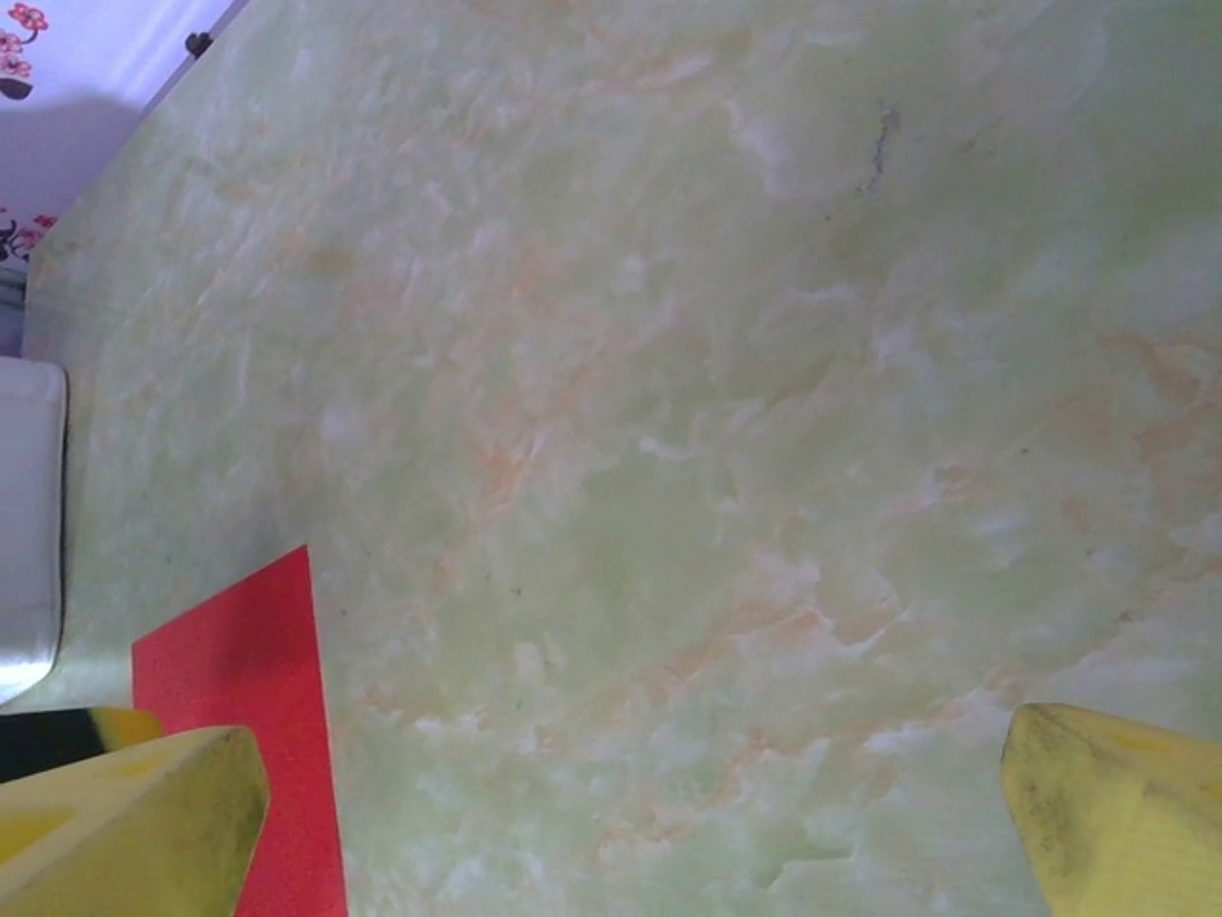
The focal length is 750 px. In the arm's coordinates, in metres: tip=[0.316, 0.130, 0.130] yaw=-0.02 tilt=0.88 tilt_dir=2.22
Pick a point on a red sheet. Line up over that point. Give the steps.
Red sheet: at (235, 660)
Spot straight below the gripper: (916, 680)
Error right in the image ≈ -0.334 m
Error up in the image ≈ 0.001 m
Image right, in the arm's axes = (cos(yaw), sin(yaw)) = (cos(-0.02), sin(-0.02)) = (1.000, -0.020)
Image up, in the arm's axes = (-sin(yaw), cos(yaw)) = (0.020, 1.000)
Move = error right * image right + error up * image up = -0.334 * (1.000, -0.020) + 0.001 * (0.020, 1.000) = (-0.334, 0.008) m
New position = tip + move = (0.316, 0.130) + (-0.334, 0.008) = (-0.018, 0.138) m
Distance to move = sqrt((-0.334)^2 + 0.008^2) = 0.334 m
Lined up before the move (within 0.02 m)? 0.334 >= 0.02, so no
